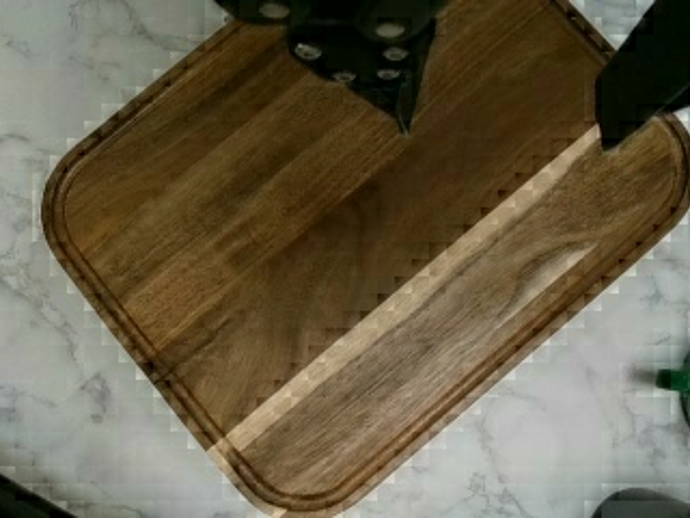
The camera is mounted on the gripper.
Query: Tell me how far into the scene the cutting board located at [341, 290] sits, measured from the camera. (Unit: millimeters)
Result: 455
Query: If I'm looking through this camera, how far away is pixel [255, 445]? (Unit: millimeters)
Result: 446
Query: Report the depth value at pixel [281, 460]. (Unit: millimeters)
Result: 444
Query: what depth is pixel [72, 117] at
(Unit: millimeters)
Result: 494
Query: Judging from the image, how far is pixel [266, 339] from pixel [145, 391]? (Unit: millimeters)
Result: 92
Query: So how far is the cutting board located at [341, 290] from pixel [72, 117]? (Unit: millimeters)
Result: 235
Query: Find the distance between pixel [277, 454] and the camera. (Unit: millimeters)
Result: 444
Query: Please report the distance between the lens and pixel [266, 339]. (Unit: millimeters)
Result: 454
